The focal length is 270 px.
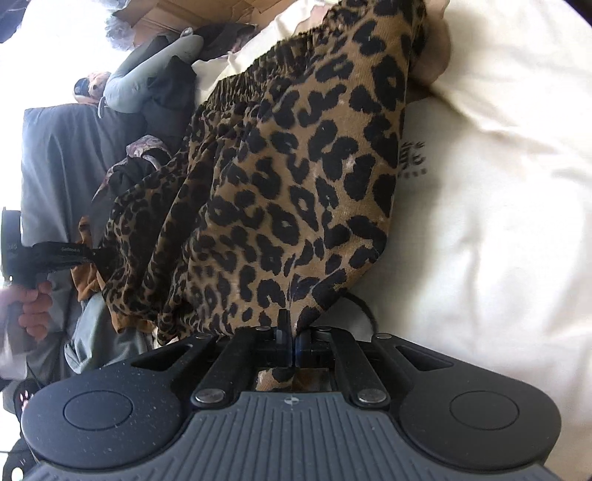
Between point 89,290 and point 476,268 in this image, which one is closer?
point 476,268

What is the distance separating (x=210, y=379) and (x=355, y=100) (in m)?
0.11

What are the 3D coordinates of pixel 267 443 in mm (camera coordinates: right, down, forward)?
(-4, 35, 40)

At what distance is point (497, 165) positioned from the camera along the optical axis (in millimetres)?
92

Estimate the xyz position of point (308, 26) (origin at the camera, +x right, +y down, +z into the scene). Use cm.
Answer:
(1.8, -24.9, 23.0)

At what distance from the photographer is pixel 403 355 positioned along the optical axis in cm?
7.6

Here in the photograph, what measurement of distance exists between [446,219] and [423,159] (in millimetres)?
35

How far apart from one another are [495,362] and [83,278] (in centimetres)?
75.5

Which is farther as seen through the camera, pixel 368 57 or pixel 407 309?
pixel 407 309

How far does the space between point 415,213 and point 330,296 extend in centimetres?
6.2

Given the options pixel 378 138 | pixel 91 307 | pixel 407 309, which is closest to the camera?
pixel 378 138

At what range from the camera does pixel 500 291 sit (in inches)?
3.38

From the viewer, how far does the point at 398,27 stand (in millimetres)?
94

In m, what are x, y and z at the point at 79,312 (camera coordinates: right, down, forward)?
(-0.585, 0.175, 0.565)

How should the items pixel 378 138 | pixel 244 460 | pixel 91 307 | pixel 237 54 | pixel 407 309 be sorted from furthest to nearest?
pixel 91 307 > pixel 237 54 > pixel 407 309 > pixel 378 138 > pixel 244 460

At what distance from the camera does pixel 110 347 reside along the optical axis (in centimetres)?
45.1

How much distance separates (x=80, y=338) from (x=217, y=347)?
0.62 metres

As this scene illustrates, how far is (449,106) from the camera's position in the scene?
0.372ft

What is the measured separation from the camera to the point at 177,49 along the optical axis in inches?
16.46

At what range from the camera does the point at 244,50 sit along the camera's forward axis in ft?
1.18

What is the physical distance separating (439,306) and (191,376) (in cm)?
10.2

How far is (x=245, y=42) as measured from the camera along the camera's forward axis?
422mm

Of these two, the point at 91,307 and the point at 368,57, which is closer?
the point at 368,57
